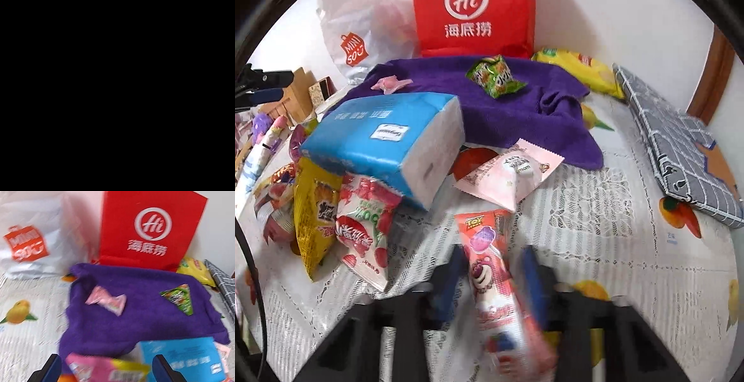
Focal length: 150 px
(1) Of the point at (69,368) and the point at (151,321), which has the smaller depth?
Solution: The point at (69,368) is nearer the lens.
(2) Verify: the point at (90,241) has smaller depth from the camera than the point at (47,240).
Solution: no
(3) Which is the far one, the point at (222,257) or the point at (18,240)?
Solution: The point at (222,257), it's more distant.
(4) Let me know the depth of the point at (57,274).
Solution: That's 0.352m.
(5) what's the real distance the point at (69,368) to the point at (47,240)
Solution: Around 0.247m.
